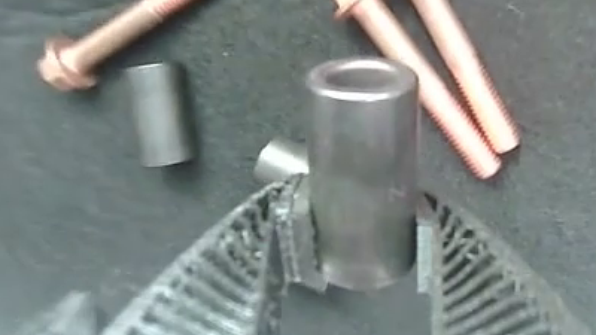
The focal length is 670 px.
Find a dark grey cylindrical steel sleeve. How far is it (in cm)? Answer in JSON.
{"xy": [362, 145], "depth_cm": 11.5}
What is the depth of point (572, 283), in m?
0.214
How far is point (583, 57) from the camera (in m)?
0.206
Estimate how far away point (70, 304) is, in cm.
26.7
